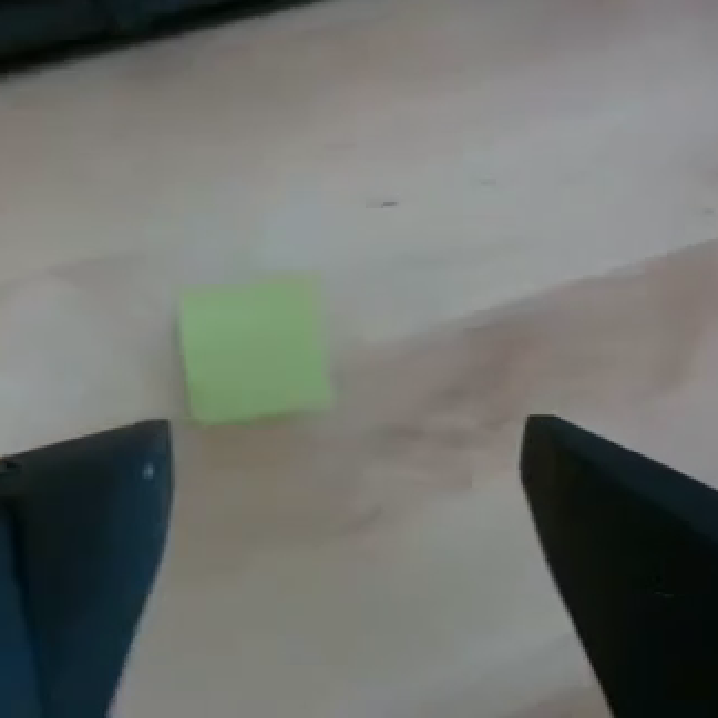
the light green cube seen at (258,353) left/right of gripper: Left.
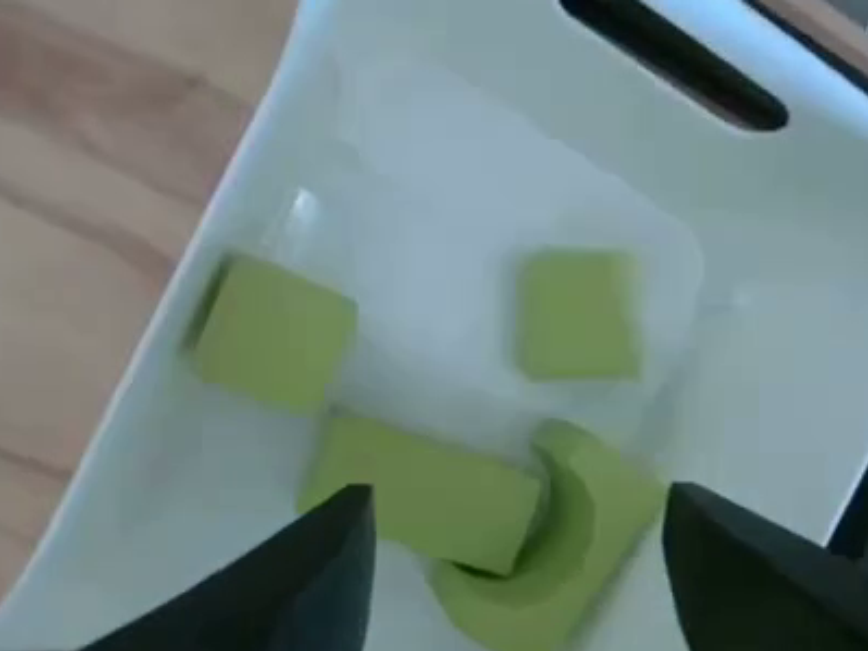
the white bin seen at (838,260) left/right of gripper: Right.
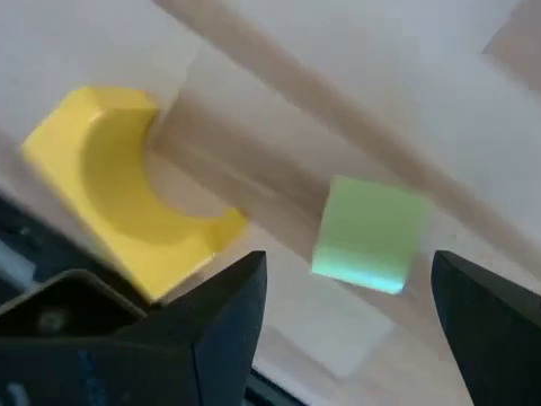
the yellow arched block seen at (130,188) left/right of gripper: Left.
